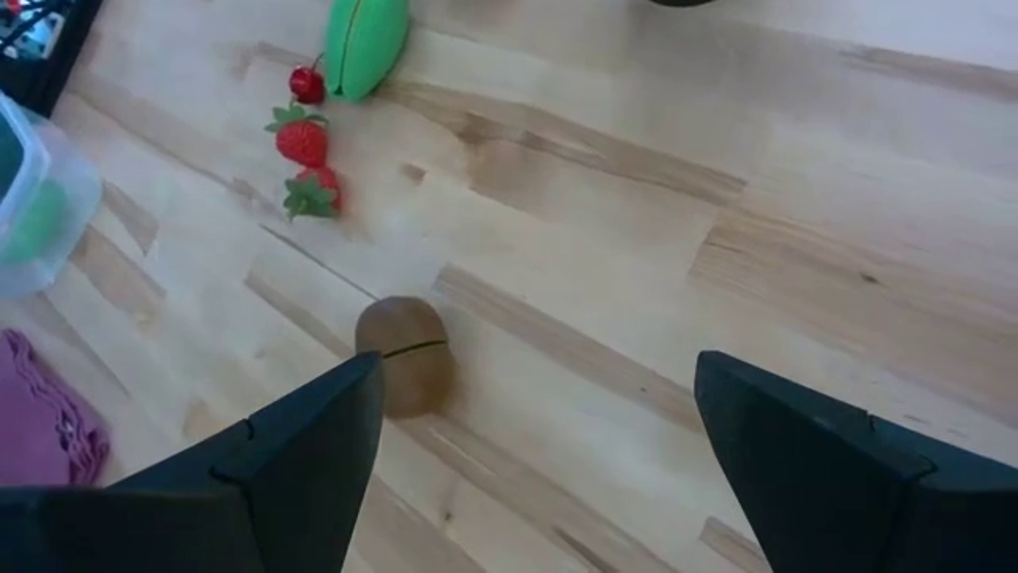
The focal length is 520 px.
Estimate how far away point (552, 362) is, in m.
0.268
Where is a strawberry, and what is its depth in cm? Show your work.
Position in the image: (298, 128)
Endpoints: (274, 123), (326, 147)
Span in the image = sqrt((326 - 274)**2 + (147 - 123)**2) = 57 px
Actual span ~ 3.8 cm
Depth = focal length * actual span / span in the image = 520 * 3.8 / 57 = 34.7 cm
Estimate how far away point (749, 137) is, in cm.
24.5
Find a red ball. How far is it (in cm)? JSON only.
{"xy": [306, 78], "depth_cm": 36.5}
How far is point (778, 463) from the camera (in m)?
0.082
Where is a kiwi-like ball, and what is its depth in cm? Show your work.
Position in the image: (401, 328)
Endpoints: (389, 297), (421, 414)
Span in the image = sqrt((421 - 389)**2 + (414 - 297)**2) = 121 px
Actual span ~ 6.3 cm
Depth = focal length * actual span / span in the image = 520 * 6.3 / 121 = 27.1 cm
